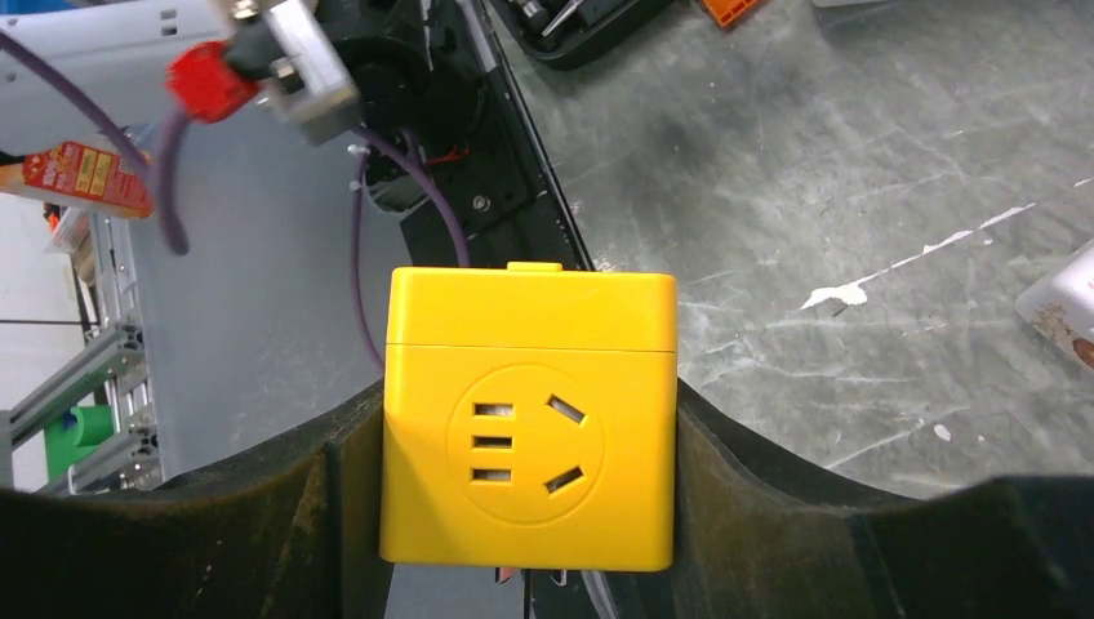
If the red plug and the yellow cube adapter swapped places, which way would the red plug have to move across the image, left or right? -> Right.
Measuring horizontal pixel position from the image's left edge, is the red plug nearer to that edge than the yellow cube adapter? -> Yes.
